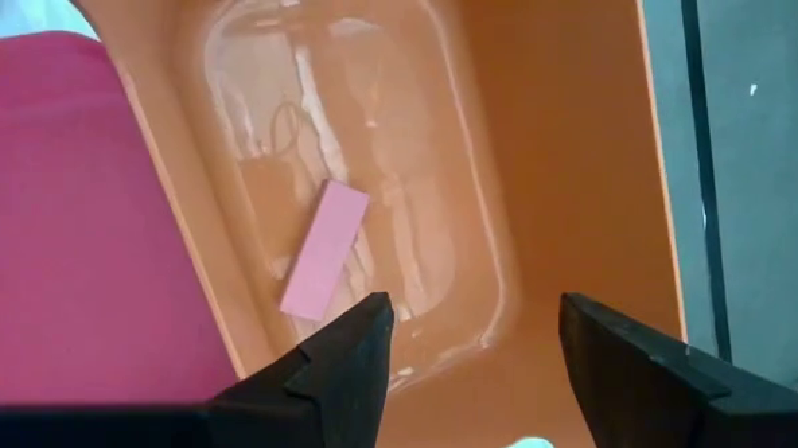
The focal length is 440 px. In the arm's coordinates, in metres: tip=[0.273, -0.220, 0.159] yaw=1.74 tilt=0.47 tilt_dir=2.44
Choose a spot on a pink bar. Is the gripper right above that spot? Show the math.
Pink bar: at (324, 252)
Where the gripper would land: (347, 260)
Error right in the image ≈ -0.015 m
Error up in the image ≈ 0.007 m
Image right, in the arm's axes = (cos(yaw), sin(yaw)) = (cos(1.74), sin(1.74)) = (-0.168, 0.986)
Image up, in the arm's axes = (-sin(yaw), cos(yaw)) = (-0.986, -0.168)
Move = error right × image right + error up × image up = -0.015 × (-0.168, 0.986) + 0.007 × (-0.986, -0.168) = (-0.004, -0.016) m
New position = tip + move = (0.273, -0.220) + (-0.004, -0.016) = (0.269, -0.236) m
Length of the move = √((-0.004)² + (-0.016)²) = 0.016 m
Lined up (within 0.02 m)? 0.016 < 0.02, so yes
